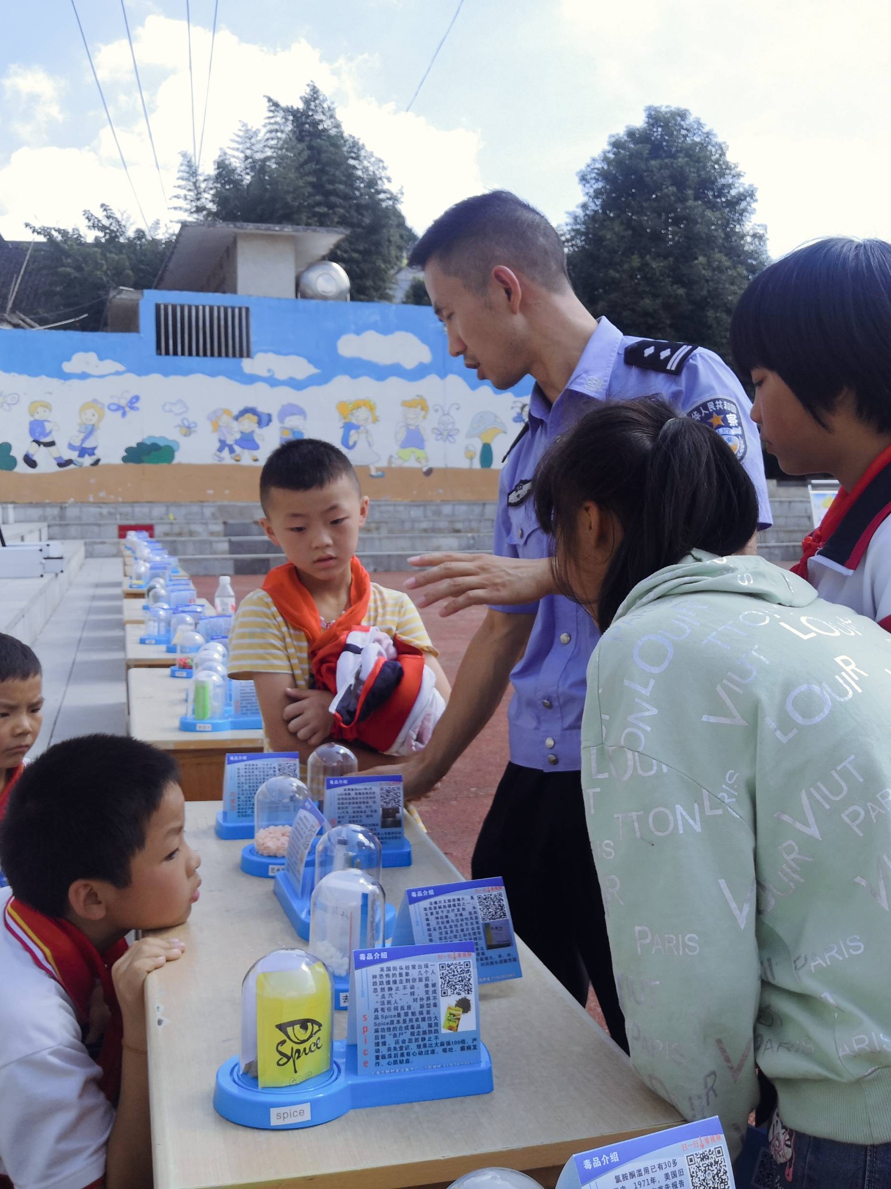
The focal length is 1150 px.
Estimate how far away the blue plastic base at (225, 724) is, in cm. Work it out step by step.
Endpoints: (178, 724), (262, 722)
Physical size ≈ 26.5 cm
Size in pixels = √((262 - 178)² + (724 - 722)²) = 84 px
Depth = focal length · physical size / size in pixels = 1150 · 26.5 / 84 = 362.8 cm
